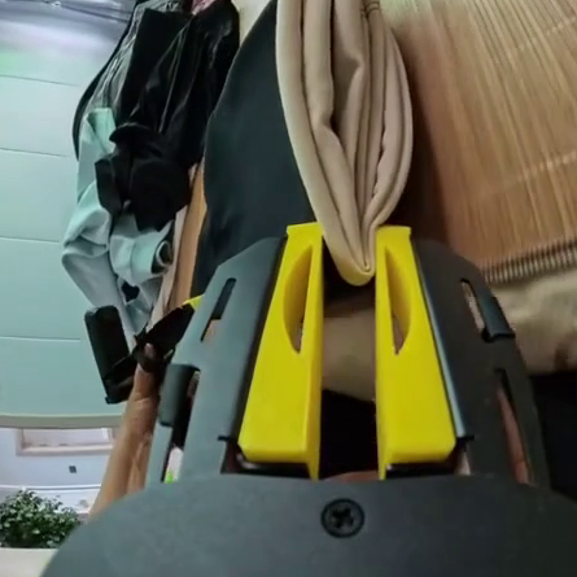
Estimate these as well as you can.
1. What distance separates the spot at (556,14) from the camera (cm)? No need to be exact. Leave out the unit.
11
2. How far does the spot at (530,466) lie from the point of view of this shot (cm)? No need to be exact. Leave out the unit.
5
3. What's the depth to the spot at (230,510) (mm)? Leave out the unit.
52
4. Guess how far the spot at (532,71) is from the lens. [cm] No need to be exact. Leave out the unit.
12
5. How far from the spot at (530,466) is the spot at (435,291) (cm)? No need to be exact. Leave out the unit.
5
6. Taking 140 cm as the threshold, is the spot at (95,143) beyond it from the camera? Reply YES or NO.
NO.
